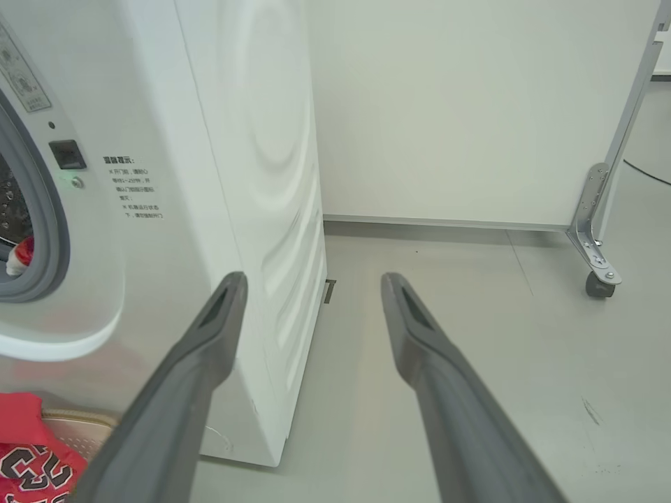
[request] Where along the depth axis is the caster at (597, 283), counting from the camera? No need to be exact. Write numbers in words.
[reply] seventy-six centimetres
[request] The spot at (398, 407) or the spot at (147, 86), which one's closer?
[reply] the spot at (147, 86)
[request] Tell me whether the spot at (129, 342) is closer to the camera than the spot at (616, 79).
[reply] yes
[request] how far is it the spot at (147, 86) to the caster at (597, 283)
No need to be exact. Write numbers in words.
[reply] eighty-eight centimetres
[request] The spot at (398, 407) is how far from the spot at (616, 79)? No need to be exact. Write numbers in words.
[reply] seventy-one centimetres
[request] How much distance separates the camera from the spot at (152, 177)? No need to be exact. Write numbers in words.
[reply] twenty-two centimetres
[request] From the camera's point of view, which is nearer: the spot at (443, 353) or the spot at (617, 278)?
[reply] the spot at (443, 353)
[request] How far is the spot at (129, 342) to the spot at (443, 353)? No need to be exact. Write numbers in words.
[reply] thirty-five centimetres
